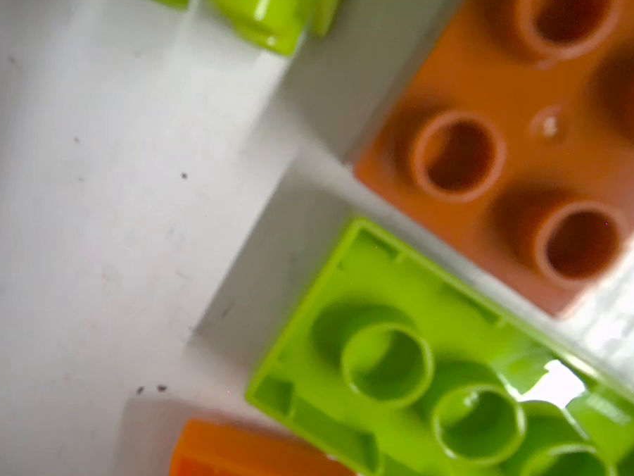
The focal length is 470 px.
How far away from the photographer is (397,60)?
76mm

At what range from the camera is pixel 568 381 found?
0.081 meters

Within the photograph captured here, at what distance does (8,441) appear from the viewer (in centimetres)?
8.8

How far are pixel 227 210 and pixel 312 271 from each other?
1.7 cm

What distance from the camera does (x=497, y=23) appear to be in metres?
0.058

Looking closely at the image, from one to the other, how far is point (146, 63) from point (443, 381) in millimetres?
66

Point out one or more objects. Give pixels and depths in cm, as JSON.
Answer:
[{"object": "brown block", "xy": [562, 109], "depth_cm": 5.9}, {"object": "lime-green plate", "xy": [497, 408], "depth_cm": 7.7}]

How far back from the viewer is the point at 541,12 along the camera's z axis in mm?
58

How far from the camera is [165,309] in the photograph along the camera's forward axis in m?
0.082

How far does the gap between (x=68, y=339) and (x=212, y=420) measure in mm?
31

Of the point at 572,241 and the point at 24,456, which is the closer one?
the point at 572,241

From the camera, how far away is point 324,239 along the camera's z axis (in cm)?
8.1

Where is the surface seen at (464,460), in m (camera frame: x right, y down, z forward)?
(0.022, 0.032, 0.077)

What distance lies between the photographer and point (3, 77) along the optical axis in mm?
74

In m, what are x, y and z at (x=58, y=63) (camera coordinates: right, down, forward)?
(-0.043, -0.027, 0.074)
